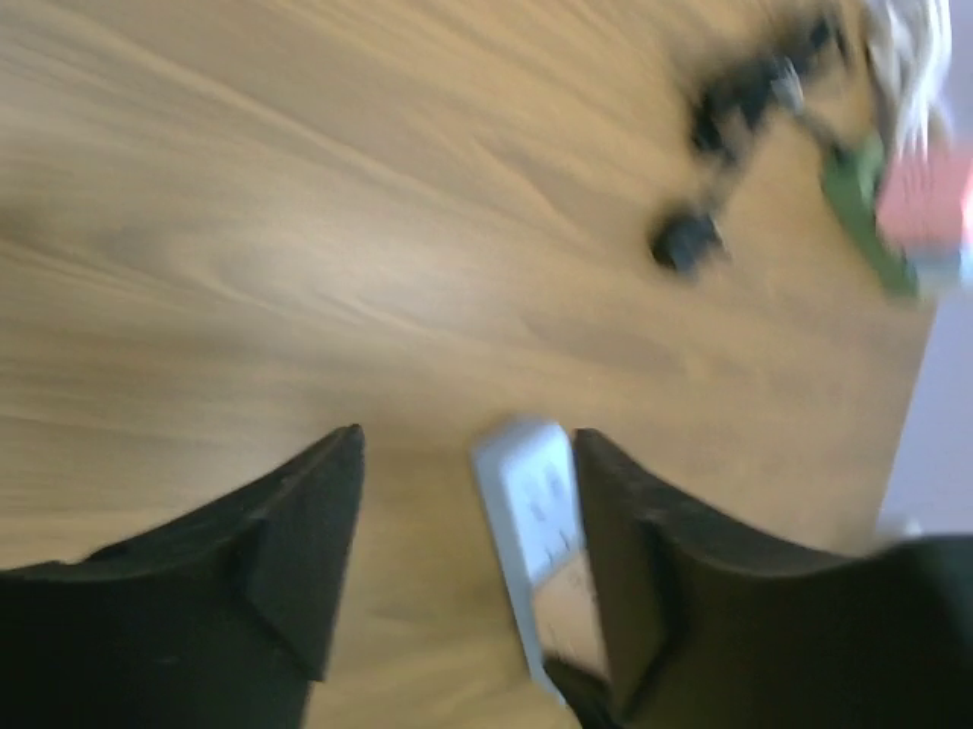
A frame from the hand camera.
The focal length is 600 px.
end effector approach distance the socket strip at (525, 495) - 2.2 in
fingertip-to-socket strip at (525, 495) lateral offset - right by 0.9 in
